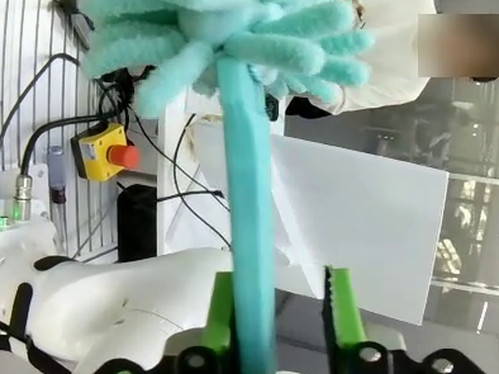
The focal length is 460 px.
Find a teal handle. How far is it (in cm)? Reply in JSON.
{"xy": [247, 141], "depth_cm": 10.8}
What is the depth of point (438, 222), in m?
0.584
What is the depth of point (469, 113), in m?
2.234
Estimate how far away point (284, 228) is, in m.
0.743
